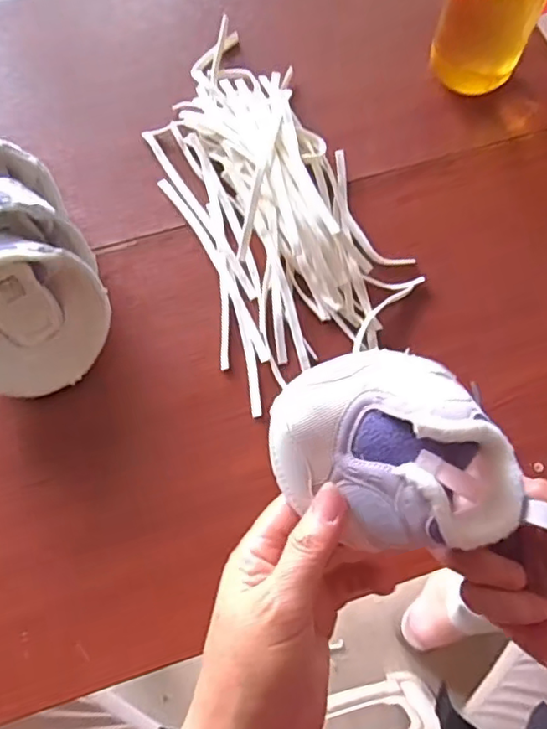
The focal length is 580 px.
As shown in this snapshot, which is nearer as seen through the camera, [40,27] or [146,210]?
[146,210]

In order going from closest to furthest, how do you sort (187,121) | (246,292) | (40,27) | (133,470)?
(133,470), (246,292), (187,121), (40,27)

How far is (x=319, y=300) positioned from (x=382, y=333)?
5.1 cm

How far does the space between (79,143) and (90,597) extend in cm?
35.1

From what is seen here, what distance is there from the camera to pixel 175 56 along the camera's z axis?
1.695ft

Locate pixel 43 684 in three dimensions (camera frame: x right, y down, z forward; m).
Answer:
(-0.136, 0.189, 0.339)

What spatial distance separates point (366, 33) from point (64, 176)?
0.950 ft

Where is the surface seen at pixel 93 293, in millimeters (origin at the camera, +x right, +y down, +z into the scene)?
(-120, -47, 391)

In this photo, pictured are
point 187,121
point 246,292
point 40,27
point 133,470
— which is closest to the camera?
point 133,470

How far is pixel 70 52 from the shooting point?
20.54 inches

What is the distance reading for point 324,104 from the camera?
496 mm

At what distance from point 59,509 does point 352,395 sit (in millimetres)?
217

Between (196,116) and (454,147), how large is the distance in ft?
0.69

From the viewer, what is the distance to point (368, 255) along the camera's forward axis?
17.29 inches

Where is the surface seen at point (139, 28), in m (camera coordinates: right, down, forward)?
(-0.120, -0.301, 0.532)

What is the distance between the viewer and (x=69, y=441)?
15.30 inches

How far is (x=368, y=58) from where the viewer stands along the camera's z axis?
1.685ft

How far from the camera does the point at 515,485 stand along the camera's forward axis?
0.26 metres

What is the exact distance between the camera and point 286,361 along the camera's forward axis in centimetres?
41.2

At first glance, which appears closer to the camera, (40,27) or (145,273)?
(145,273)

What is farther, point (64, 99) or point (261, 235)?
point (64, 99)

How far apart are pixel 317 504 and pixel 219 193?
276mm

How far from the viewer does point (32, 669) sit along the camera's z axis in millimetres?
342
